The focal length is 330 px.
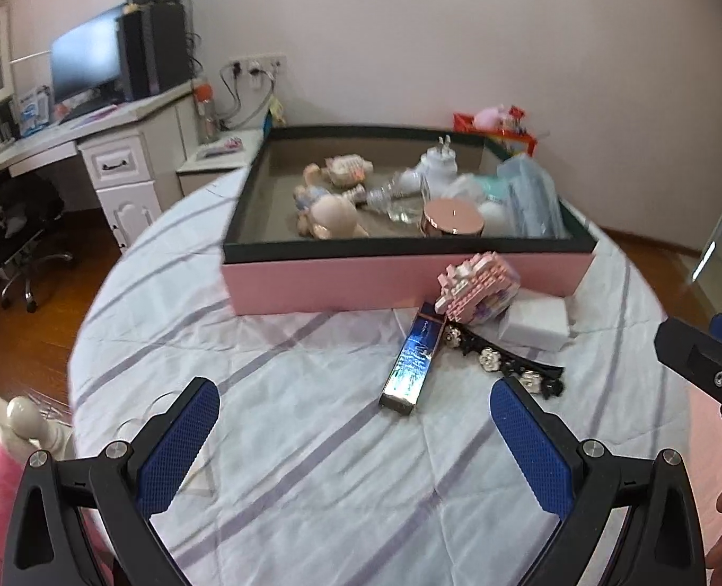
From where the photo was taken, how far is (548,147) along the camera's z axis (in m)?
1.328

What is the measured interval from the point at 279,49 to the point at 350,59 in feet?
0.989

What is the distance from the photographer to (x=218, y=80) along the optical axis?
42.99 inches

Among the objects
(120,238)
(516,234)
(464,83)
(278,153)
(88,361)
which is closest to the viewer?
(88,361)

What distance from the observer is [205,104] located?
1.065m

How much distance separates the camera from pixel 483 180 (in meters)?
0.265

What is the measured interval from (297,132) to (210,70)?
1196mm

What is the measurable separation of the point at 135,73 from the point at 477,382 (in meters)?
1.328

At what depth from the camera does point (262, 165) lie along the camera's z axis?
1.008 feet

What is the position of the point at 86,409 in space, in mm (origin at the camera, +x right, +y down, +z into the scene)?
(-179, 78, 147)

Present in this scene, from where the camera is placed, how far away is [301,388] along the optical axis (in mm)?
181

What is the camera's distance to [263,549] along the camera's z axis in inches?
4.46

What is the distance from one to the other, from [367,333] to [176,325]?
13.2 centimetres

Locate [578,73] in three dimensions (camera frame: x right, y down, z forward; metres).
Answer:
(1.056, -1.036, 1.032)

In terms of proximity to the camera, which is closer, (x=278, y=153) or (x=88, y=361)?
(x=88, y=361)

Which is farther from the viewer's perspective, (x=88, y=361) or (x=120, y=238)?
(x=120, y=238)

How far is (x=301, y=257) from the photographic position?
0.191 meters

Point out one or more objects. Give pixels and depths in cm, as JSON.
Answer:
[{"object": "pink box", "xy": [403, 284], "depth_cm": 21.4}]
